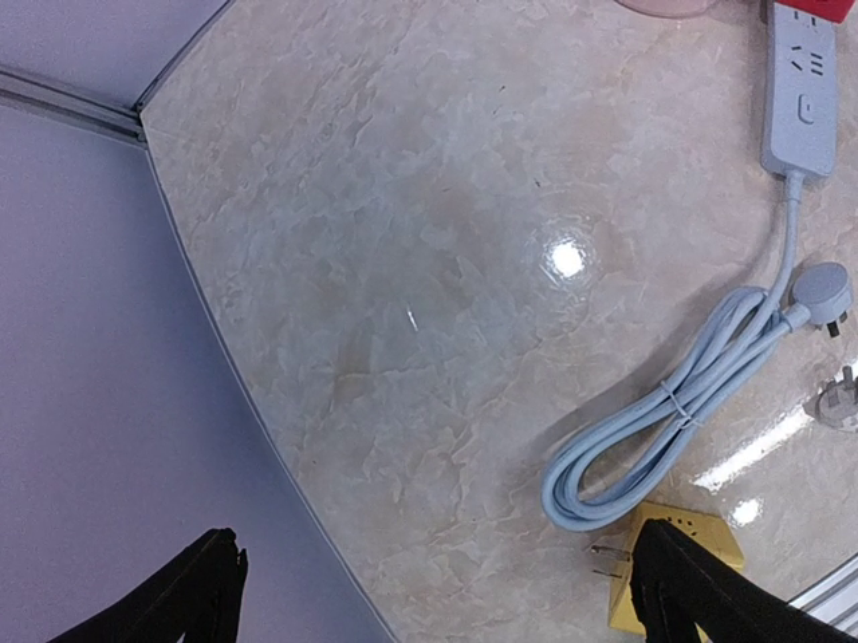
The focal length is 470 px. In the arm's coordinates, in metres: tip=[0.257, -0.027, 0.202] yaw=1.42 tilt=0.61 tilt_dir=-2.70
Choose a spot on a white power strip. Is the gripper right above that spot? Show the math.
White power strip: at (799, 144)
Spot straight below the gripper: (553, 416)
Error right in the image ≈ 0.159 m
Error up in the image ≈ 0.151 m
Image right, in the arm's axes = (cos(yaw), sin(yaw)) = (cos(1.42), sin(1.42)) = (0.150, 0.989)
Image up, in the arm's axes = (-sin(yaw), cos(yaw)) = (-0.989, 0.150)
Move = error right × image right + error up × image up = 0.159 × (0.150, 0.989) + 0.151 × (-0.989, 0.150) = (-0.125, 0.180) m
Target = tip + move = (0.257, -0.027) + (-0.125, 0.180) = (0.132, 0.153) m
Distance to move = √((-0.125)² + 0.180²) = 0.219 m
Lined up (within 0.02 m)? 0.219 ≥ 0.02, so no
